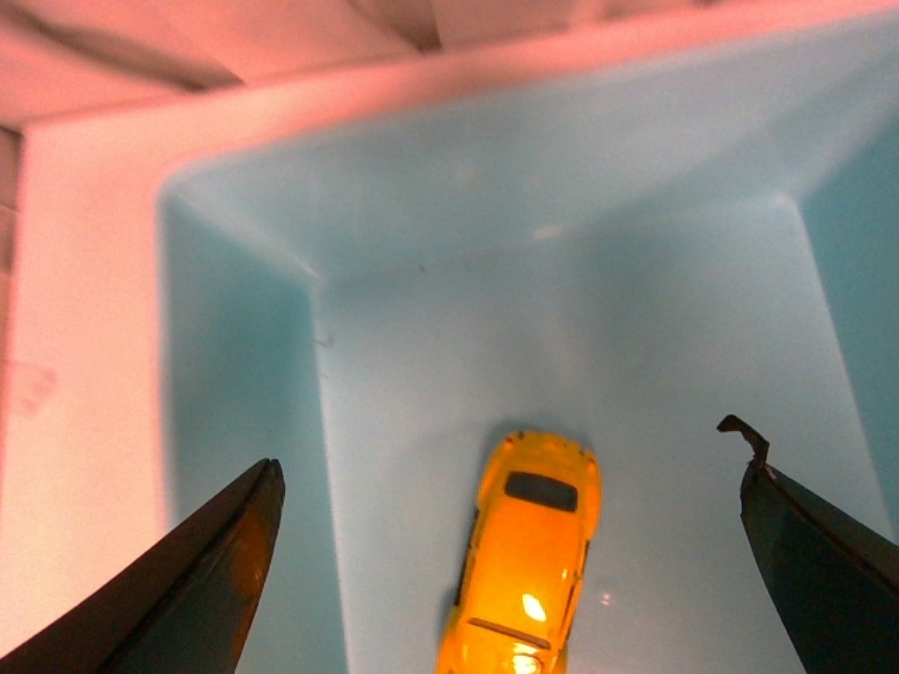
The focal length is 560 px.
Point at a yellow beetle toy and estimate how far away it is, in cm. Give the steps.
Pixel: (523, 555)
Edges: (468, 547), (583, 573)
Size in the image = sqrt((583 - 468)**2 + (573 - 547)**2) = 118 px
Actual size ~ 4.2 cm
Distance from the camera = focal length * actual size / size in the image = 560 * 4.2 / 118 = 19.9 cm
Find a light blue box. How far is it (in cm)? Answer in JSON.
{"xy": [562, 239], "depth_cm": 24.9}
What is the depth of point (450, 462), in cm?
23.6
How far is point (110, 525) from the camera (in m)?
0.252
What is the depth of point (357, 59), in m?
0.266
